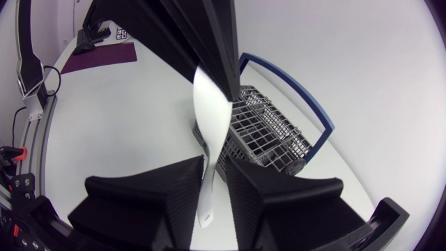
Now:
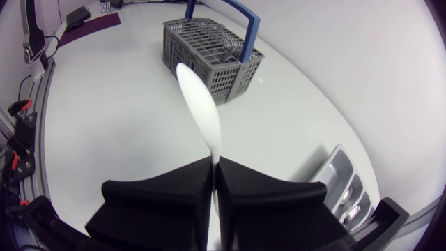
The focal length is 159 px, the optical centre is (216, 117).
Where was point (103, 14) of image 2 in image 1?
[117, 42]
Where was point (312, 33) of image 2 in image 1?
[343, 97]
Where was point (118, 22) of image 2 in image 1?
[134, 58]
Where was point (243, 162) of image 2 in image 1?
out of view
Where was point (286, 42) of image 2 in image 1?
hidden
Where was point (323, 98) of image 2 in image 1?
[344, 165]
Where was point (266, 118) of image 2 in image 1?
hidden
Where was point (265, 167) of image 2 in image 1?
out of view
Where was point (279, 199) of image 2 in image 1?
on the gripper
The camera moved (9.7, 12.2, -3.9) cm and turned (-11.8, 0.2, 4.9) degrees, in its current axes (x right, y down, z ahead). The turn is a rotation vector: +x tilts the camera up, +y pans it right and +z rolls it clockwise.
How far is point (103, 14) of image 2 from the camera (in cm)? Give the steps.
In image 1: (117, 42)
Lens distortion: too large to triangulate
Depth by eye ≈ 60.2 cm
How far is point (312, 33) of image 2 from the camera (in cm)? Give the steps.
In image 1: (343, 97)
Lens distortion: too large to triangulate
Depth by eye ≈ 47.8 cm
